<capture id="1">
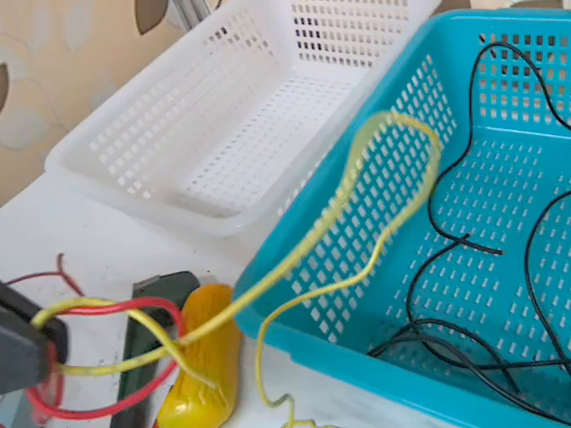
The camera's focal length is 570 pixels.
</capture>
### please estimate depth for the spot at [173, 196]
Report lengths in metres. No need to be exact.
Approximately 0.63 m.

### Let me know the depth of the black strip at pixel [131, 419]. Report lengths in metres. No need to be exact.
Approximately 0.44 m.

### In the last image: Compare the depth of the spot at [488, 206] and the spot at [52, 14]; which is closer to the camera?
The spot at [488, 206].

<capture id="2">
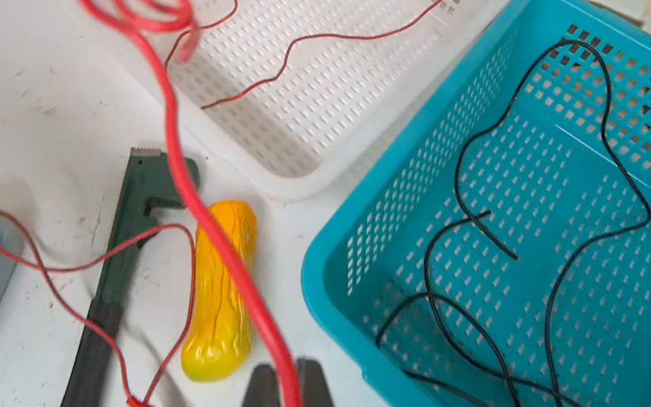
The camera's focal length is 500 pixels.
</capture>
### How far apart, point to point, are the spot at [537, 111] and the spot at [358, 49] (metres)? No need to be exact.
Approximately 0.18 m.

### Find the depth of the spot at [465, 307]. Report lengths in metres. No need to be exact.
Approximately 0.41 m.

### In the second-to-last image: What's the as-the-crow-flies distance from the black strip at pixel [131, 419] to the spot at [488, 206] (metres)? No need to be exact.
Approximately 0.32 m.

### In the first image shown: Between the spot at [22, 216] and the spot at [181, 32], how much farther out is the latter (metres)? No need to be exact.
Approximately 0.24 m.

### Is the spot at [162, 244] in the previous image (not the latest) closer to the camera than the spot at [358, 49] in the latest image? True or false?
False.

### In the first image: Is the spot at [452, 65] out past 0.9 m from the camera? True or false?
False.

